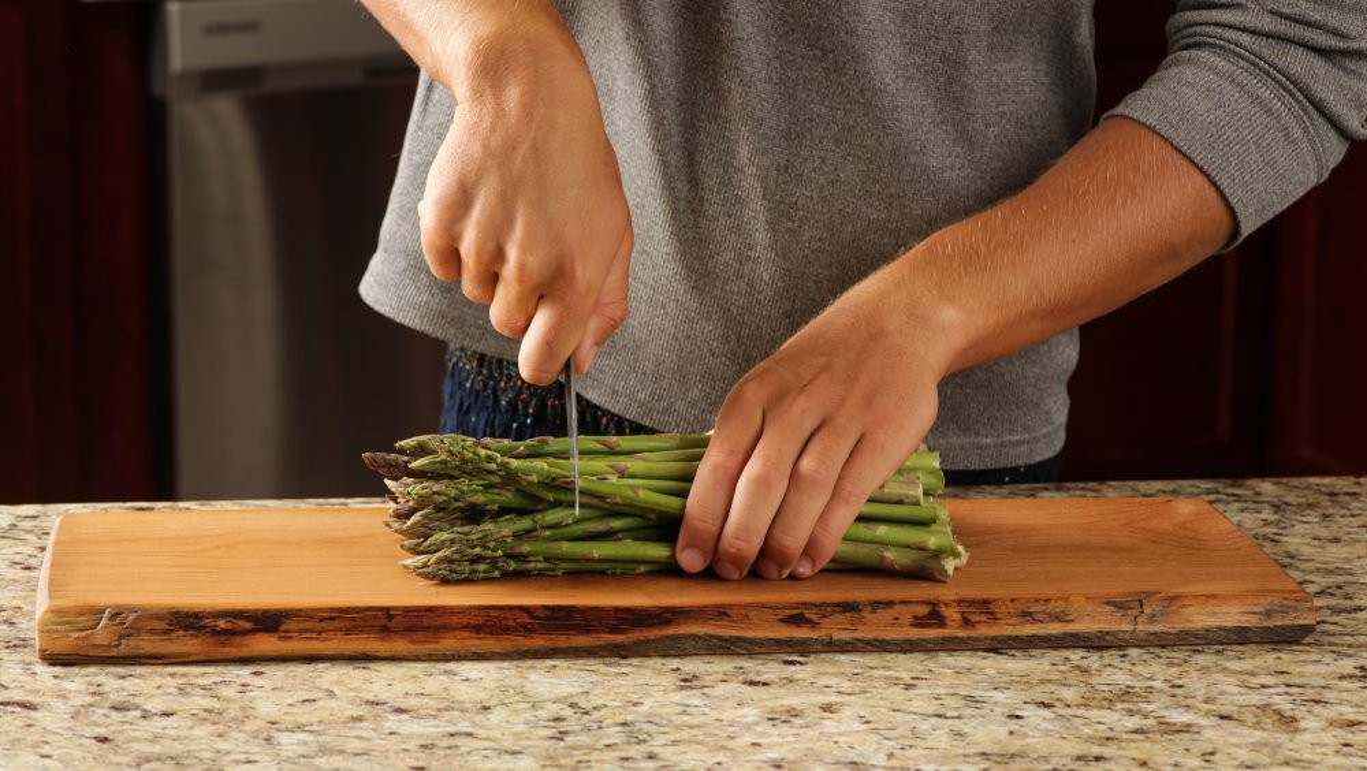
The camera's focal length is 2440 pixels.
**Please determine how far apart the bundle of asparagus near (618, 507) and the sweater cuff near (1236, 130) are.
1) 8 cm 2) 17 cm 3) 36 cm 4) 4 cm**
3

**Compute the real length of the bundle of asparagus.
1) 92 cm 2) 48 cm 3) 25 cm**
3

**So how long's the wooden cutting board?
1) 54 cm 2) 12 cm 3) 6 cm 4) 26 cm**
1

